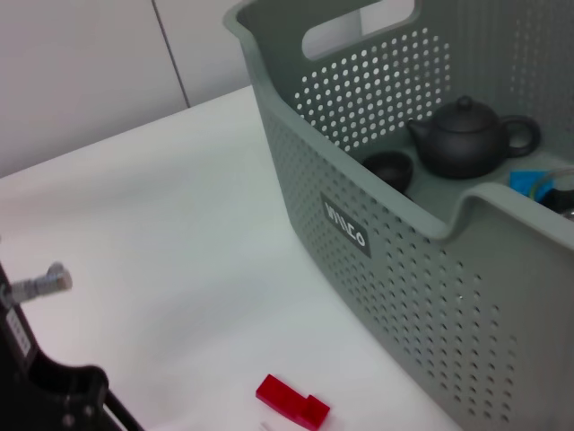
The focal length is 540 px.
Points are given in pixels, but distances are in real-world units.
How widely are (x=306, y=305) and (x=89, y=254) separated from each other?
23.4 cm

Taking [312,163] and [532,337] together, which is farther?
[312,163]

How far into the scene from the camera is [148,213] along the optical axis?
0.563m

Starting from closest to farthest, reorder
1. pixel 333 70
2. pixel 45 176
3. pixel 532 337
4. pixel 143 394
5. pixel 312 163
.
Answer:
pixel 532 337 → pixel 312 163 → pixel 143 394 → pixel 333 70 → pixel 45 176

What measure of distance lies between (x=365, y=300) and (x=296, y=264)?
0.116 metres

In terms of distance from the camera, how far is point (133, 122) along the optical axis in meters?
0.746

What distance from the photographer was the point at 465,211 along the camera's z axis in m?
0.202

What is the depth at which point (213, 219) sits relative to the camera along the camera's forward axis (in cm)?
53.4

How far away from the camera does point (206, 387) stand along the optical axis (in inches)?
15.14

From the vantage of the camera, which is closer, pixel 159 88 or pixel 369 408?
pixel 369 408

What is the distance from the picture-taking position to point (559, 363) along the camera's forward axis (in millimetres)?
208

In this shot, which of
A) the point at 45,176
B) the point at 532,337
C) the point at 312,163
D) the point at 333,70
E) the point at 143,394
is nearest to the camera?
the point at 532,337

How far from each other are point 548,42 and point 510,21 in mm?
41

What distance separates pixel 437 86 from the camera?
1.716 feet

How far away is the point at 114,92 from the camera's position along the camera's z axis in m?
0.715

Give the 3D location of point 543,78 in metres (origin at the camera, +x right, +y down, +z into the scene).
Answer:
(0.218, -0.122, 0.477)

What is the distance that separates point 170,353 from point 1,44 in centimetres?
44.4

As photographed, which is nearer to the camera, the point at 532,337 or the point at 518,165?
the point at 532,337

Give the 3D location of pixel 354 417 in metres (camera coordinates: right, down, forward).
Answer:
(0.039, 0.125, 0.345)

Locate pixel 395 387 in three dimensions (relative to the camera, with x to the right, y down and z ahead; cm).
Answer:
(6.7, 11.0, 35.6)

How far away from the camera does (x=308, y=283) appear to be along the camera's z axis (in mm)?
442

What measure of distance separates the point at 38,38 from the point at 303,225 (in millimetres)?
432

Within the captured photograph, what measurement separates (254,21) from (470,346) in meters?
0.282
